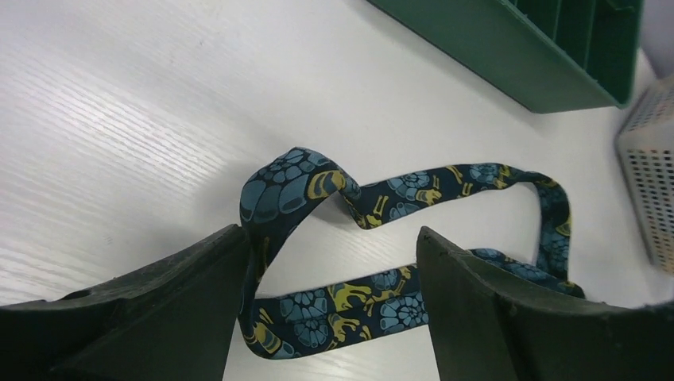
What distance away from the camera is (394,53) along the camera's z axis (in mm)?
286

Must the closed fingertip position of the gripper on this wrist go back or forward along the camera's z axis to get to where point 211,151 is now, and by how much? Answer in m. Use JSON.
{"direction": "forward", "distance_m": 0.059}

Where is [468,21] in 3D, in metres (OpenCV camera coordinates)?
(0.097, -0.133, 0.263)

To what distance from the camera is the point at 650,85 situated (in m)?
0.581

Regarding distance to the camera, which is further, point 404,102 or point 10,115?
point 404,102

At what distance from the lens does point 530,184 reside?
1.292ft

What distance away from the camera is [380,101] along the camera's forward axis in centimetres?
27.8

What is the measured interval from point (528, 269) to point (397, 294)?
0.153 meters

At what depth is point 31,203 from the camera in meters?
0.164

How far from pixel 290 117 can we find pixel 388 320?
0.169 meters

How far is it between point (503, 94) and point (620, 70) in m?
0.118

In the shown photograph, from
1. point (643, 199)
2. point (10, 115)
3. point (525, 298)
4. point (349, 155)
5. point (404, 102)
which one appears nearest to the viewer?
point (525, 298)

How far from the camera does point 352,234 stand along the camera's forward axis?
0.863 ft

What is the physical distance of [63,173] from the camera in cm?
17.1

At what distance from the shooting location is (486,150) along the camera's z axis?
35.0 cm

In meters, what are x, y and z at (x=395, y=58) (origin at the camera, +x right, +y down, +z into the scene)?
(0.045, -0.113, 0.286)

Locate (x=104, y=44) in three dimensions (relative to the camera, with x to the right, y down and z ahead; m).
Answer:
(-0.125, -0.079, 0.179)

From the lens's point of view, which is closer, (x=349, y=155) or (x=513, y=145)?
(x=349, y=155)

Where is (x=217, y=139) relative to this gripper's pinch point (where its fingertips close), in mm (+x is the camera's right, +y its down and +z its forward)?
(-71, -50, 61)

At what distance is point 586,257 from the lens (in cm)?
46.7

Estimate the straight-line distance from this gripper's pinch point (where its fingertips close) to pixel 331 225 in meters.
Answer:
0.104

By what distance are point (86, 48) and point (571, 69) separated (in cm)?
34.7

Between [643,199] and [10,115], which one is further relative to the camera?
[643,199]

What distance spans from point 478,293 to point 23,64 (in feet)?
0.716

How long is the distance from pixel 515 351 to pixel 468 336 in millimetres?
24

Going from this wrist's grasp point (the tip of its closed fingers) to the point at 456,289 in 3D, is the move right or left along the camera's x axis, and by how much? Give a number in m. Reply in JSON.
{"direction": "right", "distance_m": 0.036}

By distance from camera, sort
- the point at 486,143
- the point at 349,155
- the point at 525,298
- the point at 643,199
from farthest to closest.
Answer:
1. the point at 643,199
2. the point at 486,143
3. the point at 349,155
4. the point at 525,298
